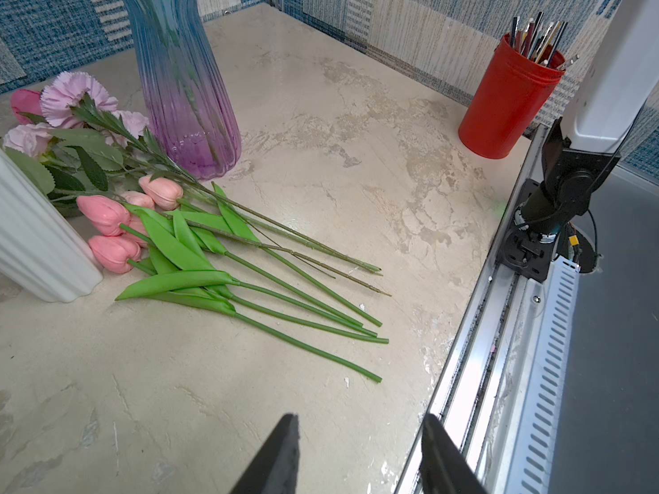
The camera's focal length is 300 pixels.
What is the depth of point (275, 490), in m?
0.07
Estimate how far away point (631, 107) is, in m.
0.31
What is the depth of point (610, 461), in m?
0.31
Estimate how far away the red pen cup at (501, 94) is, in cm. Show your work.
Real span ≈ 10.4 cm
Opposite edges: (479, 84), (537, 112)
Span in the image = √((537 − 479)² + (112 − 84)²) = 64 px
Depth = focal length × real span / span in the image = 300 × 10.4 / 64 = 48.8 cm
